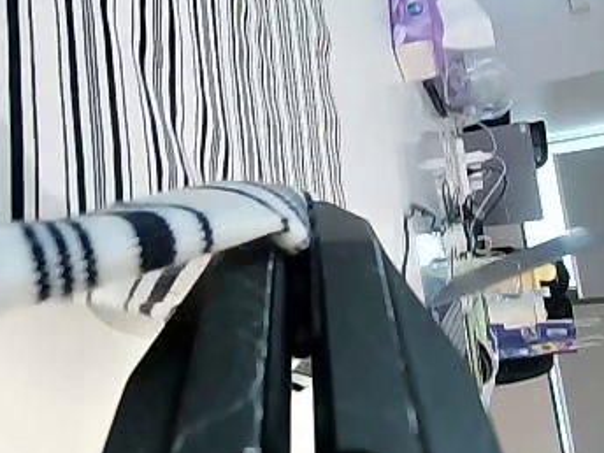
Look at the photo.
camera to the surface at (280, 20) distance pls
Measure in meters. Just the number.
0.388
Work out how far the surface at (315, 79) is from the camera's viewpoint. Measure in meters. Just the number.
0.448
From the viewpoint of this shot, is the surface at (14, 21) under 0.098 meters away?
no
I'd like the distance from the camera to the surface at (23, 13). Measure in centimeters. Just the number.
17.1
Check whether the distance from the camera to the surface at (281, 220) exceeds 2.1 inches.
yes
